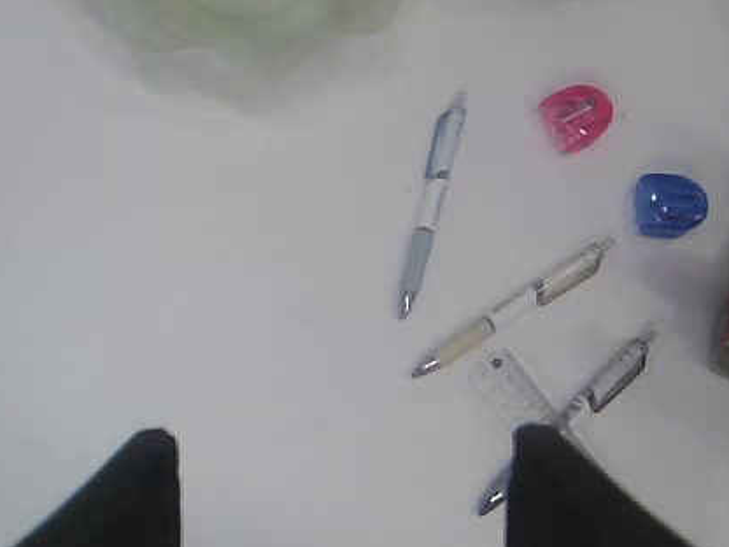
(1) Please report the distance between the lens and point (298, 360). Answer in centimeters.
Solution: I'd estimate 48 centimeters.
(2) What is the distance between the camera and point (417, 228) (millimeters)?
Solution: 505 millimeters or so.
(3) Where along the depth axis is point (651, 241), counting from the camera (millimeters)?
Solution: About 532 millimeters from the camera.
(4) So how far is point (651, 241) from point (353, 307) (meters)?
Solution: Estimated: 0.19 meters.
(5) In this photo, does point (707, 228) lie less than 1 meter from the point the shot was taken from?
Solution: yes
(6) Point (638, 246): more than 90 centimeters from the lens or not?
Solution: no
